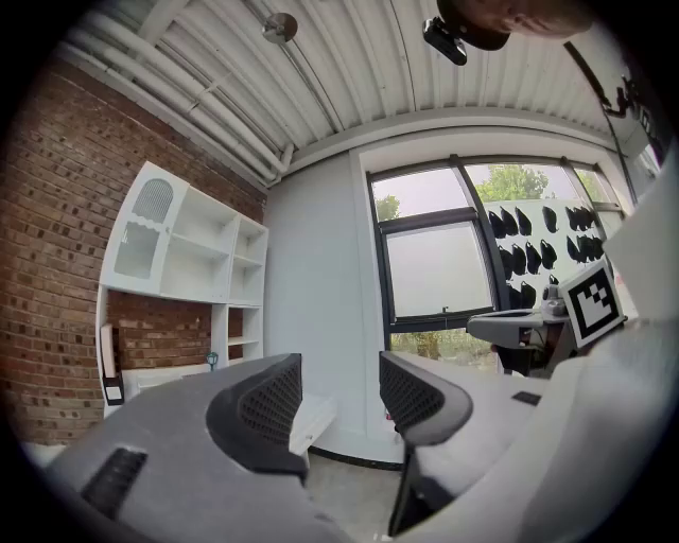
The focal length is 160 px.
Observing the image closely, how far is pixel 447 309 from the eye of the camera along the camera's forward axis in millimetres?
1088

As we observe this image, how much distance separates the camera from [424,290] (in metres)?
1.185

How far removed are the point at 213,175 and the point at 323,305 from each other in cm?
151.2

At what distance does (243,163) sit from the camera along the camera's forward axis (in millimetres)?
1203

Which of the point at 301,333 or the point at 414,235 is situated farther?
the point at 414,235

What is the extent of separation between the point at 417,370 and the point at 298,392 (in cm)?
8.5

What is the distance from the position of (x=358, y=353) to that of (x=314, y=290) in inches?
21.69

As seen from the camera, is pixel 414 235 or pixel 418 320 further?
pixel 414 235

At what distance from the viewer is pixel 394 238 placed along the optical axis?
1.375 meters

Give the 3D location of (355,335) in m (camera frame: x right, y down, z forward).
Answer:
(0.097, 0.423, 1.003)

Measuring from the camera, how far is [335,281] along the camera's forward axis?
3.762 ft

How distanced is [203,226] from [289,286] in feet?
2.729

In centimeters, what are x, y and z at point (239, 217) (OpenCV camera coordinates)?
(-75.8, -39.9, 103.7)

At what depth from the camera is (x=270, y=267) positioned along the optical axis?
1424 millimetres

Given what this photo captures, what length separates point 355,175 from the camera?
128.0 cm

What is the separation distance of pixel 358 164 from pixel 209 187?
4.397 feet

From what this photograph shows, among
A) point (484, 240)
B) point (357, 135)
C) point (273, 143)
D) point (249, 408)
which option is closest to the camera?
point (249, 408)

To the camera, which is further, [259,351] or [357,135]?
[357,135]

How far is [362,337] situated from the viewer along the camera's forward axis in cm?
98.6

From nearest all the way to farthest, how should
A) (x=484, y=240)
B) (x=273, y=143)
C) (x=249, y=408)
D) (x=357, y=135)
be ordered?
(x=249, y=408) < (x=484, y=240) < (x=357, y=135) < (x=273, y=143)

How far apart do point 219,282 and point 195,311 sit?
11.93 inches

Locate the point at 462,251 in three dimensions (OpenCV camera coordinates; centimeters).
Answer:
(100.0, -16.3, 113.4)

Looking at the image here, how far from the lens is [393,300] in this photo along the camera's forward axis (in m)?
1.233
